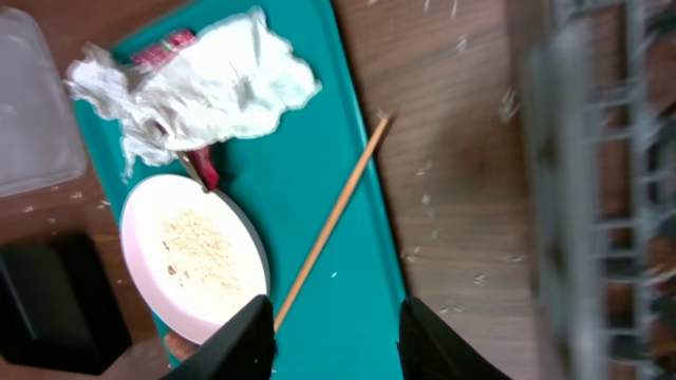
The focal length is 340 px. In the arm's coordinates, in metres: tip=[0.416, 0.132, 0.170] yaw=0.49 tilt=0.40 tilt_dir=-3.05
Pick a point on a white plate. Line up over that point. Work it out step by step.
White plate: at (167, 193)
Going straight down, the gripper lands at: (422, 176)
Error right in the image: about -0.233 m
Error up in the image: about -0.035 m
Image right, in the arm's axes = (cos(yaw), sin(yaw)) = (cos(0.49), sin(0.49)) = (0.882, 0.471)
Image up, in the arm's axes = (-sin(yaw), cos(yaw)) = (-0.471, 0.882)
Move = error right * image right + error up * image up = -0.233 * (0.882, 0.471) + (-0.035) * (-0.471, 0.882) = (-0.189, -0.141) m
Target = tip + move = (0.416, 0.132) + (-0.189, -0.141) = (0.227, -0.009) m
Distance to move = sqrt((-0.189)^2 + (-0.141)^2) = 0.236 m
Already lined up (within 0.02 m)? 0.236 >= 0.02, so no
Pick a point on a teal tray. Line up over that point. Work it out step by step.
Teal tray: at (285, 169)
Going straight down, the gripper lands at: (422, 176)
Error right in the image: about -0.112 m
Error up in the image: about -0.005 m (measured parallel to the ground, though from here the point appears above the landing spot)
Image right, in the arm's axes = (cos(yaw), sin(yaw)) = (cos(0.49), sin(0.49)) = (0.882, 0.471)
Image up, in the arm's axes = (-sin(yaw), cos(yaw)) = (-0.471, 0.882)
Move = error right * image right + error up * image up = -0.112 * (0.882, 0.471) + (-0.005) * (-0.471, 0.882) = (-0.096, -0.057) m
Target = tip + move = (0.416, 0.132) + (-0.096, -0.057) = (0.320, 0.075) m
Distance to move = sqrt((-0.096)^2 + (-0.057)^2) = 0.112 m
Already lined up (within 0.02 m)? 0.112 >= 0.02, so no
